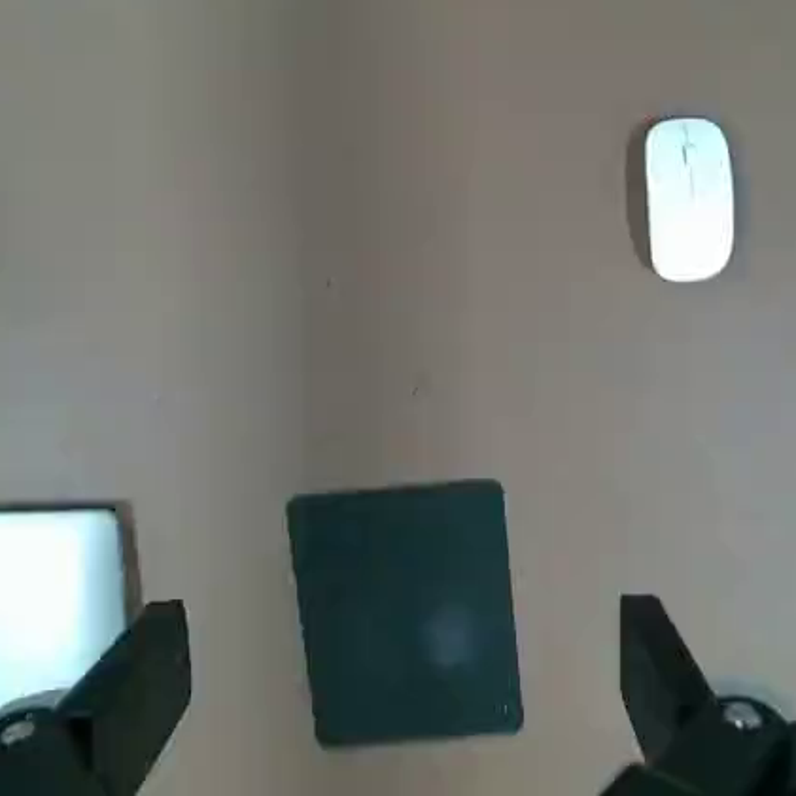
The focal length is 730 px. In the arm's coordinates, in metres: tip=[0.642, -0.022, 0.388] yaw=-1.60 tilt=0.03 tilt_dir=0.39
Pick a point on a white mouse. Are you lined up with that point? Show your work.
White mouse: pixel (689, 171)
Going straight down, the gripper lands at: (447, 373)
Error right in the picture ≈ 0.168 m
Error up in the picture ≈ 0.140 m
Picture right, in the arm's axes = (cos(yaw), sin(yaw)) = (cos(-1.60), sin(-1.60)) = (-0.029, -1.000)
Picture up, in the arm's axes = (-sin(yaw), cos(yaw)) = (1.000, -0.029)
Move = error right × picture right + error up × picture up = 0.168 × (-0.029, -1.000) + 0.140 × (1.000, -0.029) = (0.135, -0.172) m
Goal = tip + move = (0.642, -0.022) + (0.135, -0.172) = (0.777, -0.194) m
Length of the move = √(0.135² + (-0.172)²) = 0.219 m
Lined up (within 0.02 m)? 0.219 ≥ 0.02, so no
